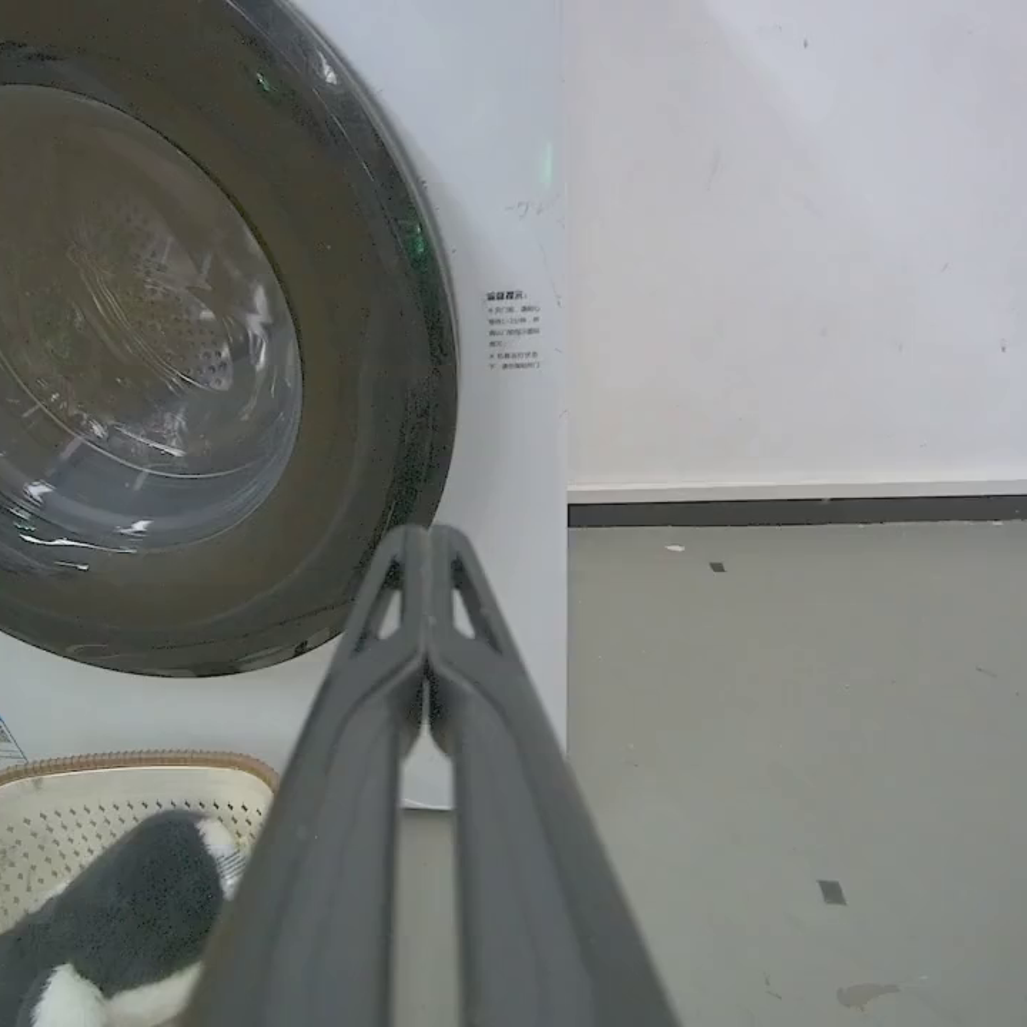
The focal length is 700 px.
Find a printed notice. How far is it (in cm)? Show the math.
Location: (514, 315)
Edges: (513, 290), (513, 370)
Size in the image = 370 - 290 = 80 px
Physical size ≈ 4.5 cm
Distance = focal length × physical size / size in the image = 700 × 4.5 / 80 = 39.4 cm
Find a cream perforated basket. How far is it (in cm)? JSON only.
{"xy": [39, 818], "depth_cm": 59.1}
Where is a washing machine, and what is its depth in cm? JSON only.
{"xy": [114, 251], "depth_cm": 45.2}
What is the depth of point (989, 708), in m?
0.690
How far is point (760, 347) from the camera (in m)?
0.871
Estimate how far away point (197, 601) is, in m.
0.512
